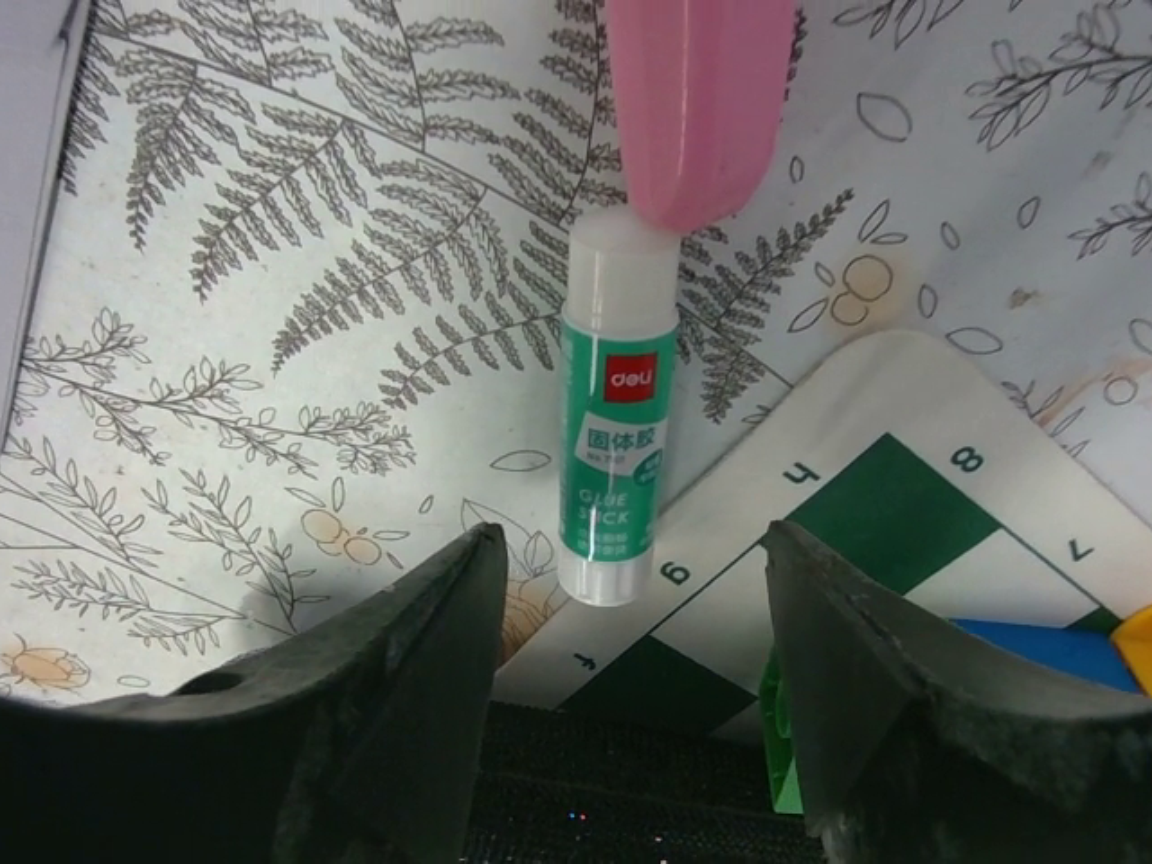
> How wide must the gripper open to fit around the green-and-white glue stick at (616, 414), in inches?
0.7 in
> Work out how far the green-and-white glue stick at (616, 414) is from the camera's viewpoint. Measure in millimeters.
131 mm
